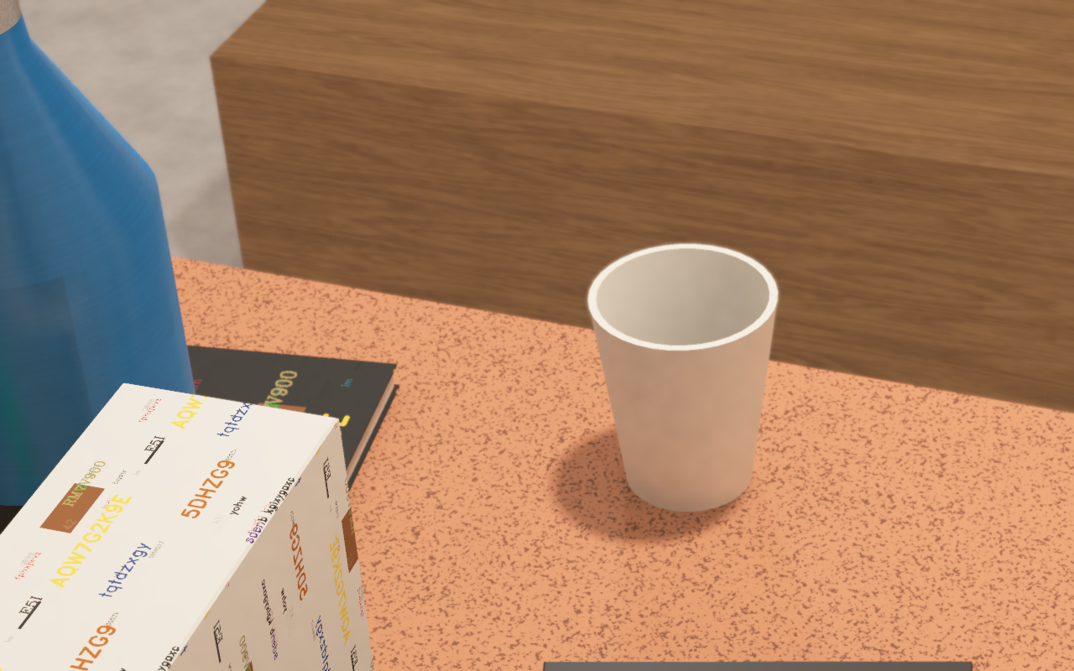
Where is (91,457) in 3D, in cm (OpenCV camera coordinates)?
(-11.9, 3.3, 65.7)

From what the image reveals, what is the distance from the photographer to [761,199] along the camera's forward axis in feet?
6.746

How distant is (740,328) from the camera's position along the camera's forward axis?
37.73 inches

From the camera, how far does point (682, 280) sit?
961 mm

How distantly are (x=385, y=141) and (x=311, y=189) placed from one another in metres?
0.104

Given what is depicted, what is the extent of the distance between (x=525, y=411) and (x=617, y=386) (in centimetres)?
9.5

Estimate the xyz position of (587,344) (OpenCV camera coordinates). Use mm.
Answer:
(22, 4, 1053)

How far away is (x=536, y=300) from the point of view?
2.211 m

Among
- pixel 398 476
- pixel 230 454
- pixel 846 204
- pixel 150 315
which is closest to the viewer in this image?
pixel 230 454

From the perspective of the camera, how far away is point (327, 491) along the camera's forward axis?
666mm

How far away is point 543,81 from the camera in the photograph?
83.06 inches

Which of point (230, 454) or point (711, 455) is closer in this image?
point (230, 454)

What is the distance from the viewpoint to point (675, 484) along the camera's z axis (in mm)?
946

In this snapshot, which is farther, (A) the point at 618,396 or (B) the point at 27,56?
(A) the point at 618,396

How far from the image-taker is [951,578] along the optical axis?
35.96 inches

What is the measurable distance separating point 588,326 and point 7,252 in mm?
1529

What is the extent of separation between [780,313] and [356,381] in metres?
1.131
